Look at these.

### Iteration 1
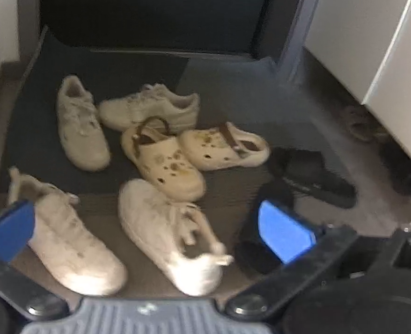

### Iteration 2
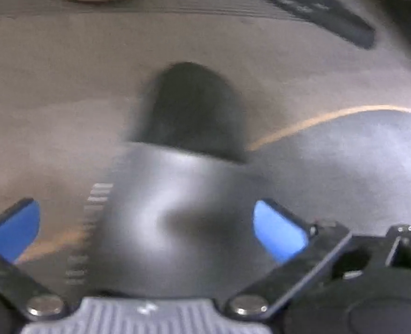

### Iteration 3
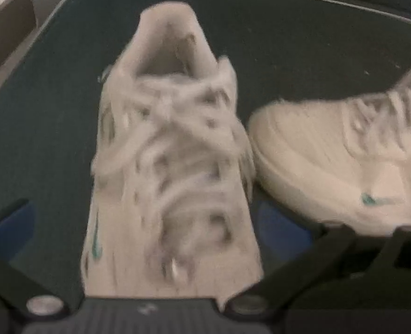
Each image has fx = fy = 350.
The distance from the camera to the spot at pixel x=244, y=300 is 7 cm.
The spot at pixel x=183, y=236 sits 16 cm from the camera.
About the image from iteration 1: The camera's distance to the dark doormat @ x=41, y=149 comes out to 81 cm.
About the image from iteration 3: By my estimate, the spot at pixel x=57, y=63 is 35 cm from the camera.
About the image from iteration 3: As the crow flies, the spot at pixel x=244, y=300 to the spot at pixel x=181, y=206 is 9 cm.
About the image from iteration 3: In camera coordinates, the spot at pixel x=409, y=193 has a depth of 23 cm.
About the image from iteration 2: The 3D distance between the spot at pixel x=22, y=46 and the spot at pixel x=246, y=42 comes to 29 cm.
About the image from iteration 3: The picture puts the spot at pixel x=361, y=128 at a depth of 25 cm.
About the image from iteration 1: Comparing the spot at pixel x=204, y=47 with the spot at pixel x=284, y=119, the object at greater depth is the spot at pixel x=204, y=47.
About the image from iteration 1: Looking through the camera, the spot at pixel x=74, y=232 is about 60 cm away.
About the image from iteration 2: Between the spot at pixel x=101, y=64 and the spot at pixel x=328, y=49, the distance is 37 cm.
